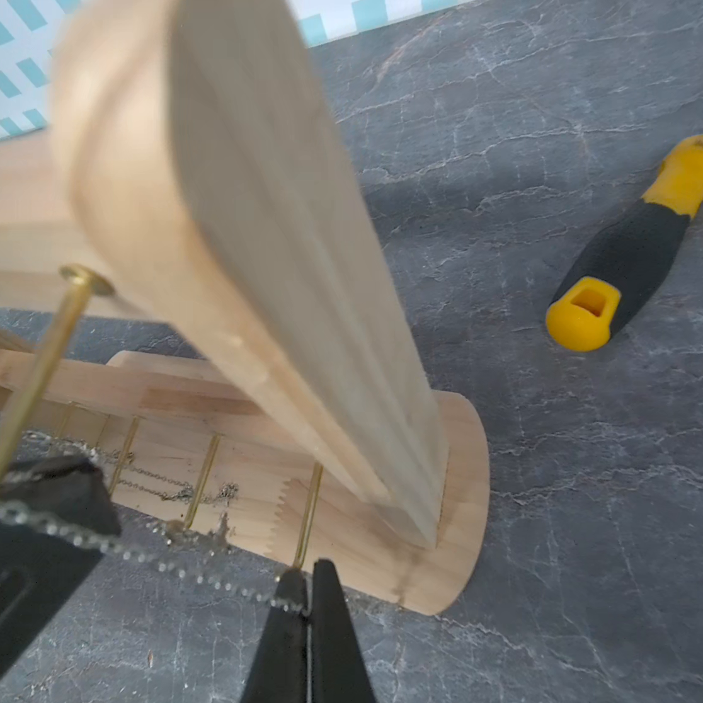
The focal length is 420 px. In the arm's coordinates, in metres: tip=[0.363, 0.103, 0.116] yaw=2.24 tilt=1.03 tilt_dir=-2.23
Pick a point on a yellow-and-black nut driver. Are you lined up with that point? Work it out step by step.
Yellow-and-black nut driver: pixel (639, 240)
Spot straight below the gripper: (398, 617)
Gap right in the picture ~ 0.122 m
Gap up in the picture ~ 0.130 m
Picture right, in the arm's axes = (cos(yaw), sin(yaw)) = (cos(2.24), sin(2.24)) = (-0.620, 0.784)
Picture up, in the arm's axes = (-sin(yaw), cos(yaw)) = (-0.784, -0.620)
Move = gap right * picture right + gap up * picture up = 0.122 * (-0.620, 0.784) + 0.130 * (-0.784, -0.620) = (-0.178, 0.015) m
Target = tip + move = (0.363, 0.103) + (-0.178, 0.015) = (0.185, 0.118) m
Distance to move = sqrt((-0.178)**2 + 0.015**2) = 0.179 m
Lined up (within 0.02 m)? 0.179 >= 0.02, so no
